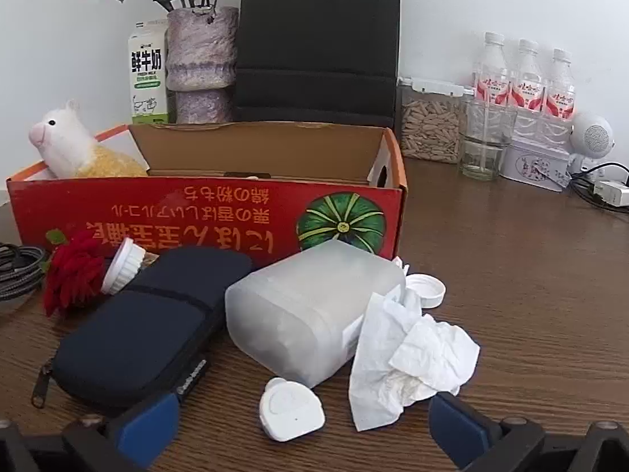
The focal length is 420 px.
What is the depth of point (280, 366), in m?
0.21
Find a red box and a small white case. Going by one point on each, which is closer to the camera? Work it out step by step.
Red box: pixel (203, 221), depth ~ 28.8 cm
Small white case: pixel (291, 409), depth ~ 18.3 cm
Comparison: 18.3 < 28.8
Closer to the camera: small white case
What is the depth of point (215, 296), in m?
0.23
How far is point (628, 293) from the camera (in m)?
0.30
